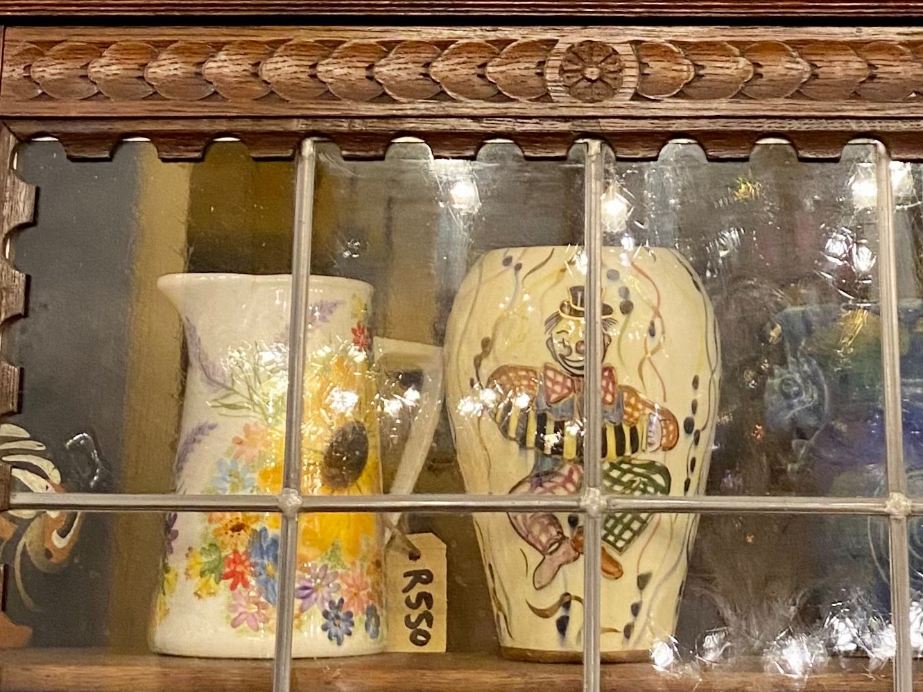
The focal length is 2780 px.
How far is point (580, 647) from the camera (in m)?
1.561
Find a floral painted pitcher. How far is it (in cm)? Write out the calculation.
Pixel: (252, 460)
Endpoints: (264, 657), (313, 276)
Apparent size = sqrt((313 - 264)^2 + (657 - 276)^2) = 384 px
Physical size ≈ 22.1 cm
Depth = focal length * physical size / apparent size = 2780 * 22.1 / 384 = 160.0 cm
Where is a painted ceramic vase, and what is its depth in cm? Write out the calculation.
Pixel: (547, 436)
Endpoints: (576, 657), (580, 247)
Apparent size = sqrt((580 - 576)^2 + (657 - 247)^2) = 410 px
Physical size ≈ 23.5 cm
Depth = focal length * physical size / apparent size = 2780 * 23.5 / 410 = 159.3 cm
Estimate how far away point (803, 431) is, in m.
1.582
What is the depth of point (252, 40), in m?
1.622
